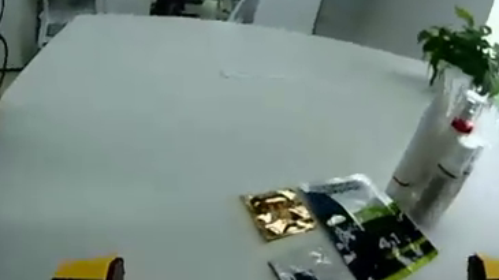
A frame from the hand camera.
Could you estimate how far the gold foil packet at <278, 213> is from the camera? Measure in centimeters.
29.9 centimeters

